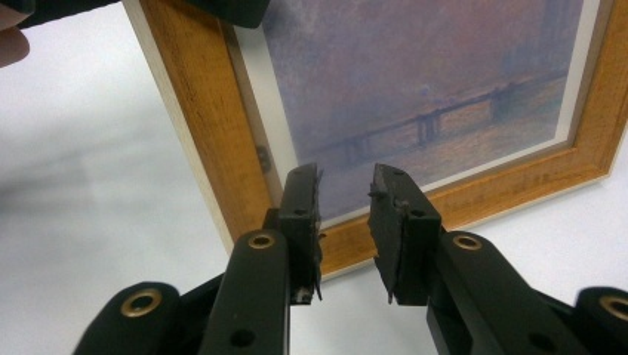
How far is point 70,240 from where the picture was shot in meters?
0.212

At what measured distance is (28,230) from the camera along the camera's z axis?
8.56 inches

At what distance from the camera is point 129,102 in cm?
29.4

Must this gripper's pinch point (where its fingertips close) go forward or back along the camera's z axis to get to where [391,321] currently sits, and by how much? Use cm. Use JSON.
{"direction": "forward", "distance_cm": 6.3}

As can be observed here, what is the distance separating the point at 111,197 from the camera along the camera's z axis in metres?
0.231

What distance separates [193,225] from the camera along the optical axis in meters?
0.215

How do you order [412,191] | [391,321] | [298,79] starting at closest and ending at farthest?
[412,191], [298,79], [391,321]

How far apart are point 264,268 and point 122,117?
0.280 meters

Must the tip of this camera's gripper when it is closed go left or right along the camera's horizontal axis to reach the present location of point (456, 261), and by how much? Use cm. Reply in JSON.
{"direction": "right", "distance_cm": 2.0}

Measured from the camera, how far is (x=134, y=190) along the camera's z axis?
23.5 cm

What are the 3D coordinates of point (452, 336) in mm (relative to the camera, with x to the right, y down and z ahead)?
(28, 33, 65)

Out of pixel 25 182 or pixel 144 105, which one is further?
pixel 144 105

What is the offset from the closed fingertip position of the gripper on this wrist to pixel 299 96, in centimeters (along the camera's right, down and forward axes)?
(-1.4, -3.6, 0.6)

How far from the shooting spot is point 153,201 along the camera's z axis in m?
0.228

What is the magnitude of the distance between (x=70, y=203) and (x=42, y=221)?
0.064 feet

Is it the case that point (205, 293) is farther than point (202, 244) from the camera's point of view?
No

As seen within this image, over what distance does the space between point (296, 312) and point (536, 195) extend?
159 mm

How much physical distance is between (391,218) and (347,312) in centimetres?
11.7

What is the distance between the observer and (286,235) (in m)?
0.076

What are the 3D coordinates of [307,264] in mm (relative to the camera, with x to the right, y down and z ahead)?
(-1, 21, 77)

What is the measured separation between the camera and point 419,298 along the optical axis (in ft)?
0.260

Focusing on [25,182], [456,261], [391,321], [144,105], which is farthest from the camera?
[144,105]

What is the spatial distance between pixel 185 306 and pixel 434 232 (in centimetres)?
5.6

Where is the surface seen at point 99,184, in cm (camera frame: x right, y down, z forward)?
(-15.9, 0.5, 23.9)

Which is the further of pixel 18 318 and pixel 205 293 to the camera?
pixel 18 318

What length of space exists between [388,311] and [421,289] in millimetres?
113

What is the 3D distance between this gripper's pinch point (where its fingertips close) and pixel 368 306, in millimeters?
98
